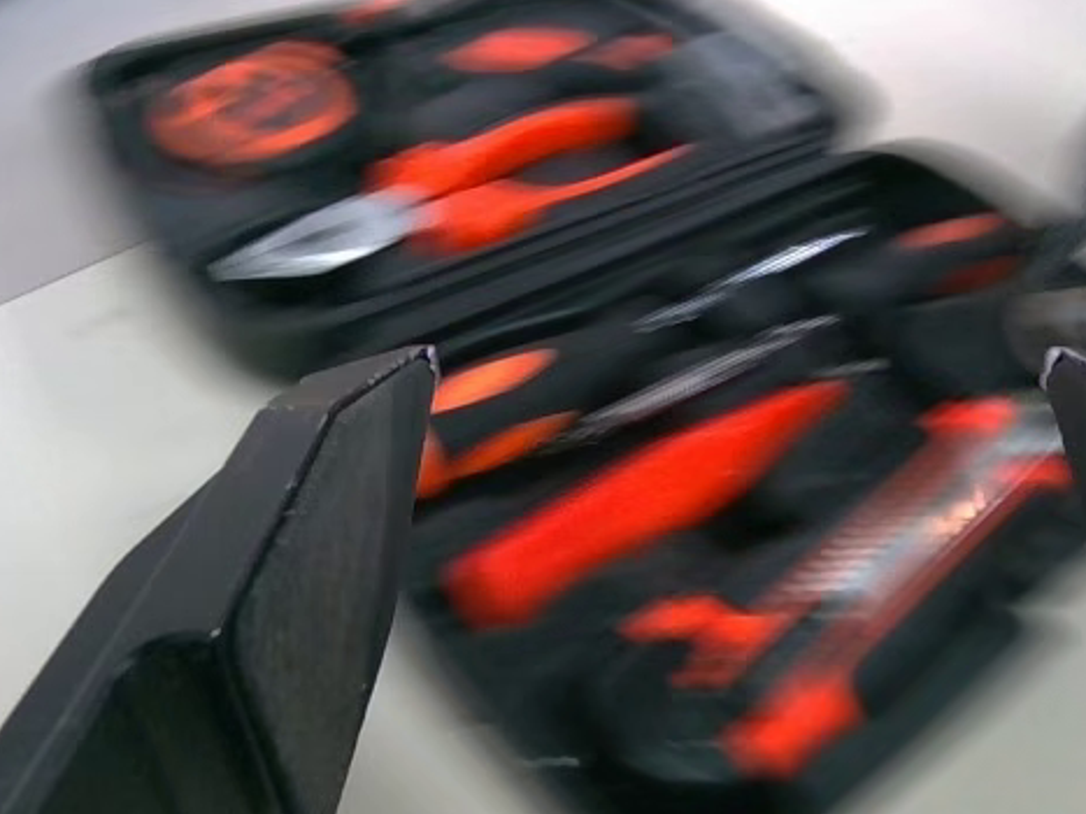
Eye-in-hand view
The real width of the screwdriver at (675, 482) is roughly 1.9 cm.
